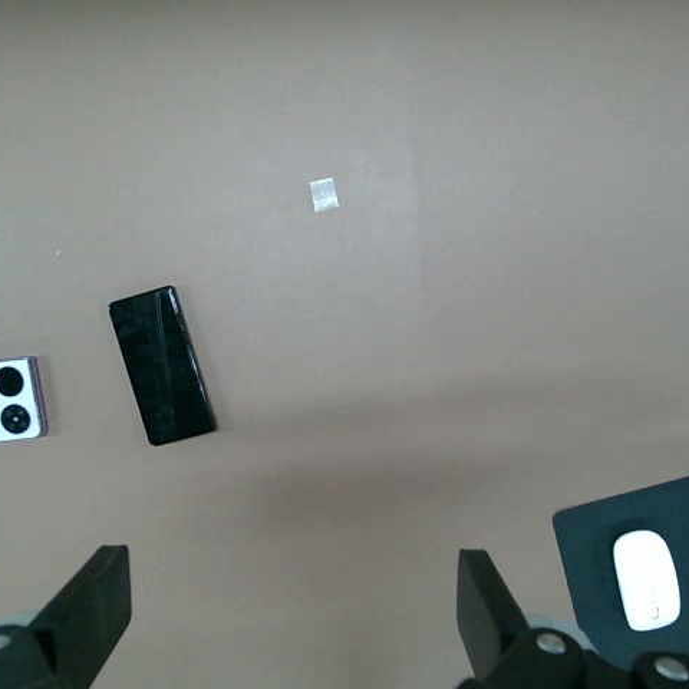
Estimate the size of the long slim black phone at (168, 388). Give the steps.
True span ~ 15.5 cm
Edges: (140, 295), (184, 439)
Apparent span = sqrt((184 - 140)**2 + (439 - 295)**2) = 151 px
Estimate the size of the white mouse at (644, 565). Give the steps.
True span ~ 10.6 cm
Edges: (637, 532), (658, 627)
Apparent span = sqrt((658 - 637)**2 + (627 - 532)**2) = 97 px
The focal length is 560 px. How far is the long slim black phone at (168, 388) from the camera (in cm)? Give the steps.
Distance from the camera = focal length * true span / apparent span = 560 * 15.5 / 151 = 57.5 cm
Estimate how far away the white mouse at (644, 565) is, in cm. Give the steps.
Distance from the camera = focal length * true span / apparent span = 560 * 10.6 / 97 = 61.2 cm
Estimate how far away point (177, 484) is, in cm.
59.4
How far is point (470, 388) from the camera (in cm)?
57.5
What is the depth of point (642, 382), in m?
0.57
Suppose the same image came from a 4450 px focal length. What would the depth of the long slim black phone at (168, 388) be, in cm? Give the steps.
Distance from the camera = focal length * true span / apparent span = 4450 * 15.5 / 151 = 456.8 cm
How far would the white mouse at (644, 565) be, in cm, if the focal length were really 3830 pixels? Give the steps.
Distance from the camera = focal length * true span / apparent span = 3830 * 10.6 / 97 = 418.5 cm
